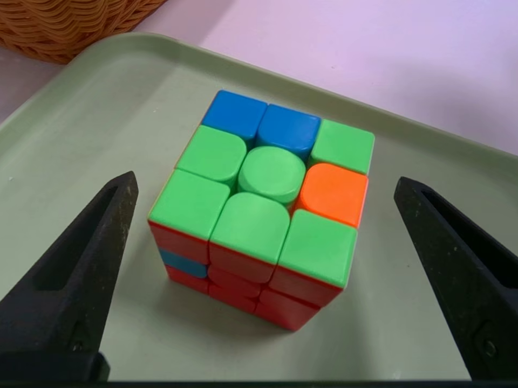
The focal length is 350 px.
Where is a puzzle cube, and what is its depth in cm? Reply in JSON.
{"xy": [267, 194], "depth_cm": 9.9}
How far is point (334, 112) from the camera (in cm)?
19.0
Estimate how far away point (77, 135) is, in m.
0.18
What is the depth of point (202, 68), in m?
0.20
